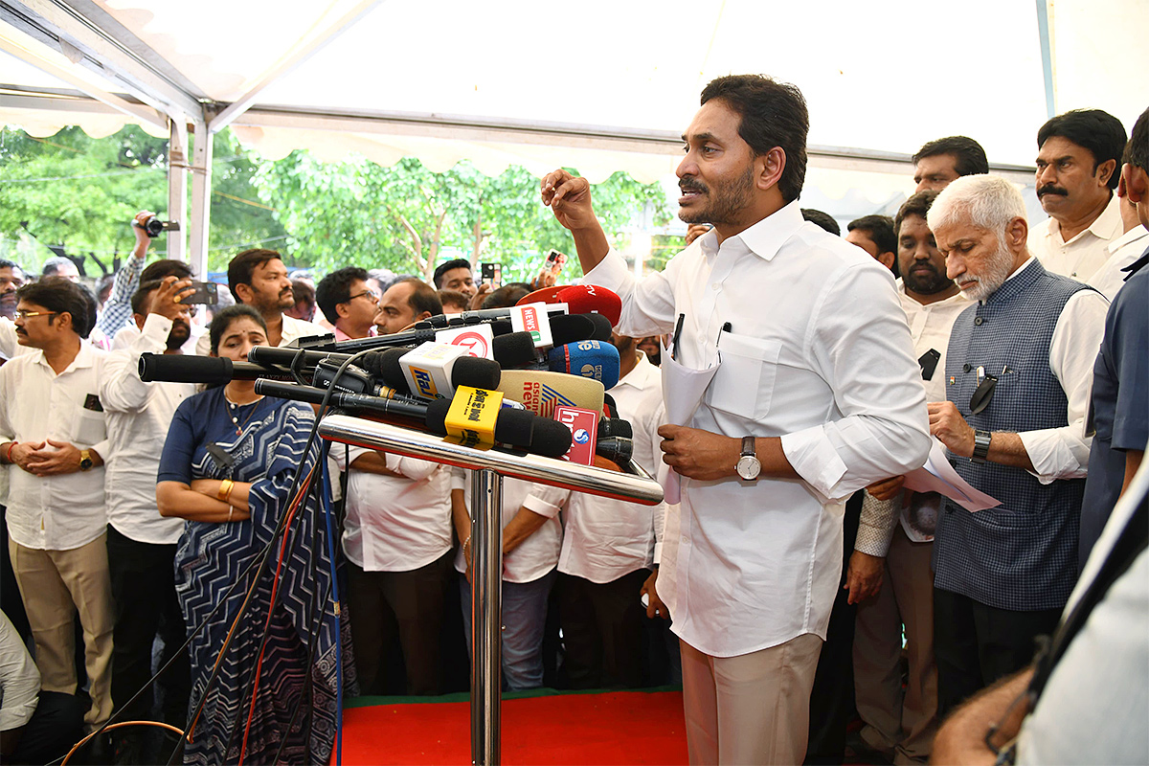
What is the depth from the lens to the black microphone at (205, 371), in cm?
113.9
